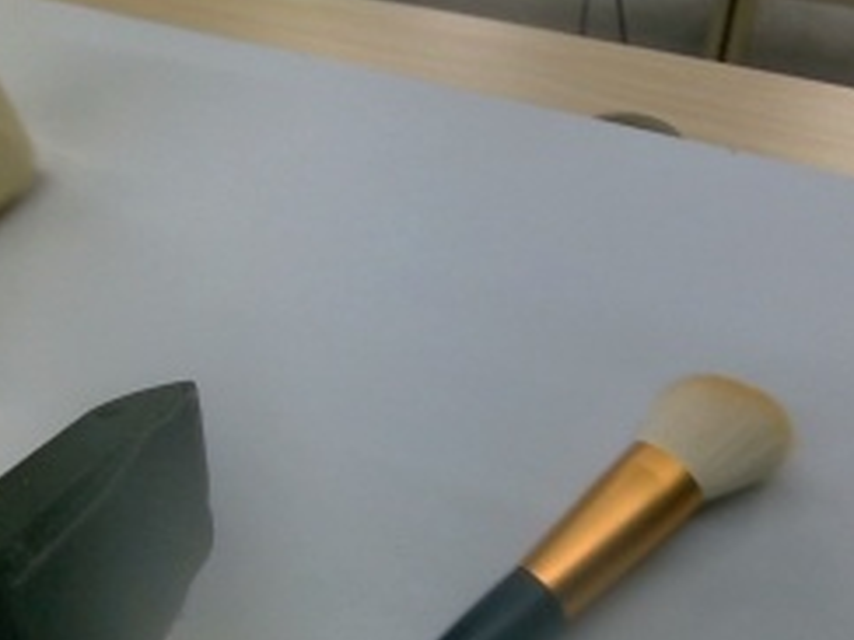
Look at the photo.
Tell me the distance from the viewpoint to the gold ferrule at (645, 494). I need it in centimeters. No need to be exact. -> 18
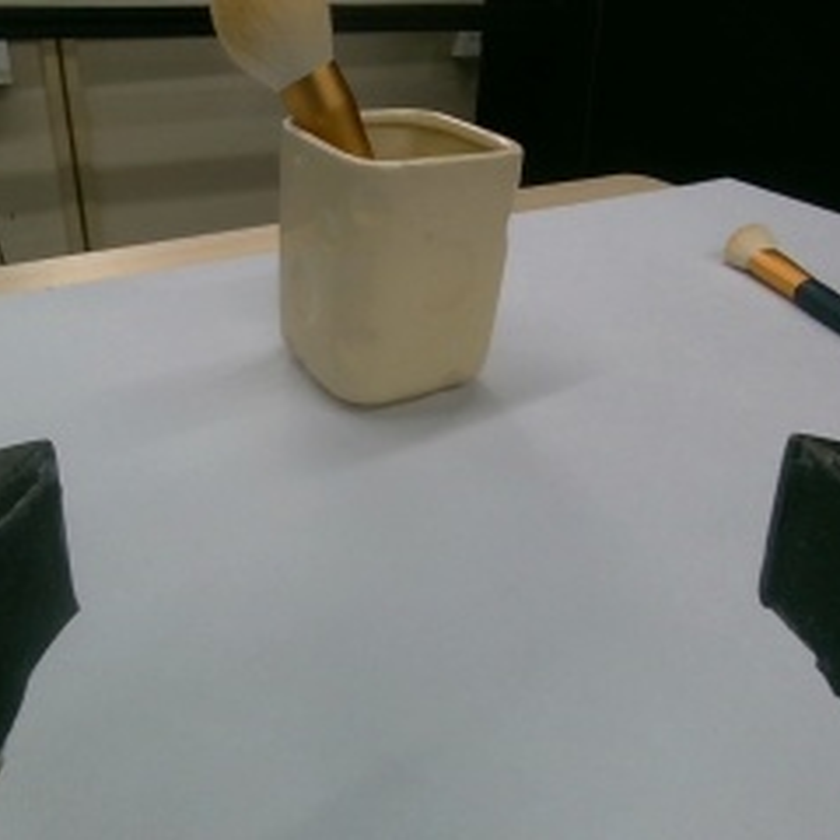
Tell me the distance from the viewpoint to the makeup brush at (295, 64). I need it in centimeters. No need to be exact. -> 29
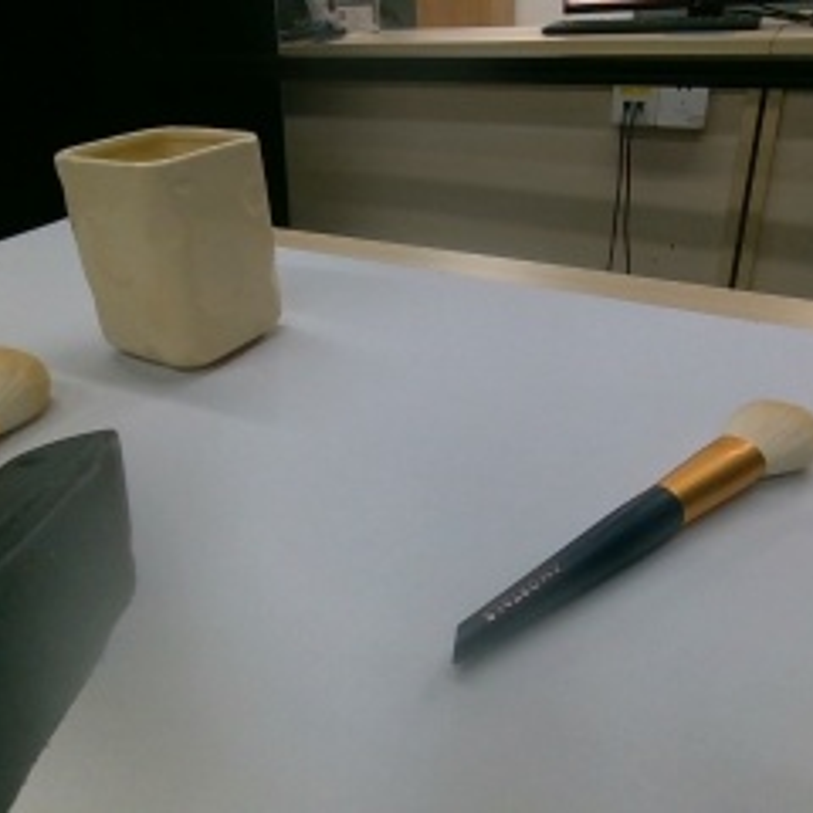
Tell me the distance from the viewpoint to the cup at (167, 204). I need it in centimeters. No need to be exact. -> 34
